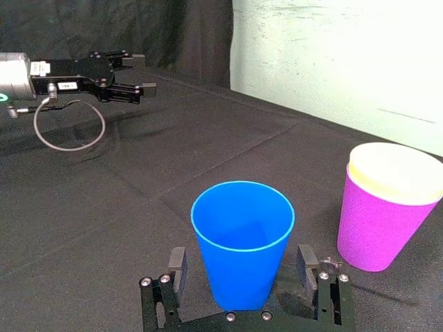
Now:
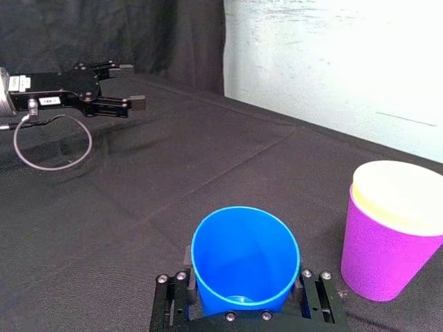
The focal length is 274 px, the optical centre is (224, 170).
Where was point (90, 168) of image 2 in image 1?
[102, 151]
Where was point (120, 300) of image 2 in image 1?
[134, 265]
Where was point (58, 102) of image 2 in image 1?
[75, 87]
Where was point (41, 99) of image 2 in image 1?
[59, 84]
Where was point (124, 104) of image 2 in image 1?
[137, 90]
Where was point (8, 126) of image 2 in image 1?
[27, 110]
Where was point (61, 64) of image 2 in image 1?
[74, 54]
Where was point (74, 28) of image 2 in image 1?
[86, 19]
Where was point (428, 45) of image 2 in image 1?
[430, 43]
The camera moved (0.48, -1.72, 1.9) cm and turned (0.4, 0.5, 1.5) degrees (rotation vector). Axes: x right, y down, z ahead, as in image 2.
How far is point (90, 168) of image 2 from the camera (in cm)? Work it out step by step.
In image 1: (102, 151)
Lens distortion: small
Corrected for the turn = (102, 151) rotated by (-0.4, -0.5, -1.5) degrees = (99, 156)
Parallax in y = 156 − 168 = -12 px
Pixels from centre = 156 − 170 = -14 px
Depth = (focal length × move down − pixels from centre × move ahead) / parallax = (274 × (-1.72) − (-14) × 1.9) / (-12) = (-471.28 − (-26.6)) / (-12) = -444.68 / (-12) = 37.1 cm
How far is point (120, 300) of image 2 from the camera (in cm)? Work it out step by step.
In image 1: (134, 265)
Lens distortion: small
Corrected for the turn = (134, 265) rotated by (-0.4, -0.5, -1.5) degrees = (134, 270)
Parallax in y = 270 − 300 = -30 px
Pixels from centre = 270 − 170 = 100 px
Depth = (focal length × move down − pixels from centre × move ahead) / parallax = (274 × (-1.72) − 100 × 1.9) / (-30) = (-471.28 − 190) / (-30) = -661.28 / (-30) = 22.0 cm
